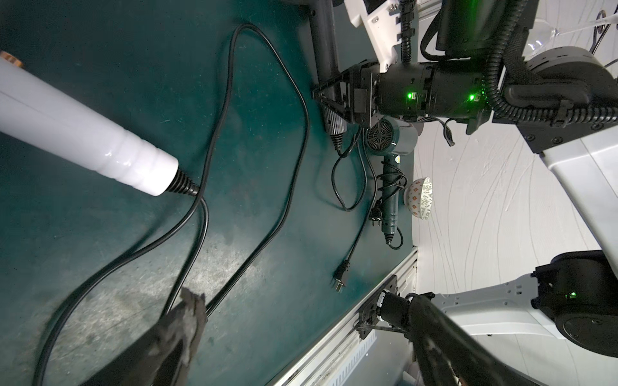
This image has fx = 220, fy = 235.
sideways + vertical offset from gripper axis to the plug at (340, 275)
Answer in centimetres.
Shift 6.4 cm to the right and 22.9 cm down.
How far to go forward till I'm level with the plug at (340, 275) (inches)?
Roughly 8.8 in.
